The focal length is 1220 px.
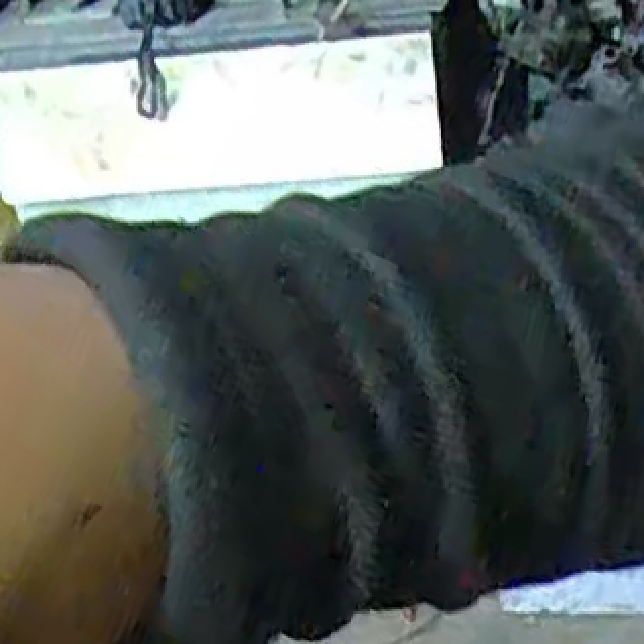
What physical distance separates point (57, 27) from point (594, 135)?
0.609 metres

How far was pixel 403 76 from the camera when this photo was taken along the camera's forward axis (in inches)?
47.90

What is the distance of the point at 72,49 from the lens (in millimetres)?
1355

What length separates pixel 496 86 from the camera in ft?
4.180

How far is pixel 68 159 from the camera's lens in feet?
4.518

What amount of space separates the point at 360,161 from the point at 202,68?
0.203 meters

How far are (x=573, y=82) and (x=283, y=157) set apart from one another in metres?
0.320

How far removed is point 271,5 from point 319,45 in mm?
110

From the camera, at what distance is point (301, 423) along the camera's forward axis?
14.1 cm

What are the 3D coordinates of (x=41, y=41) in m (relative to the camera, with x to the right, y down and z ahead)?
(-0.316, -0.316, 1.375)

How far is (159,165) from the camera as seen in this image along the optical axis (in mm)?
1349

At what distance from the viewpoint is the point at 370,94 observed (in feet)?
4.044

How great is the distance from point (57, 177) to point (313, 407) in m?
1.280

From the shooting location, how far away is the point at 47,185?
4.552 ft

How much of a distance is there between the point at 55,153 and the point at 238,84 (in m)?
0.244

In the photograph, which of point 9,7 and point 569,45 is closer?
point 569,45

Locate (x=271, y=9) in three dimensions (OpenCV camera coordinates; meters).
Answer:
(-0.054, -0.335, 1.298)

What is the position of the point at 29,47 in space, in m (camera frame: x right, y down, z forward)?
(-0.331, -0.311, 1.382)

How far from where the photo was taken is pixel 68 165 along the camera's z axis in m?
1.377
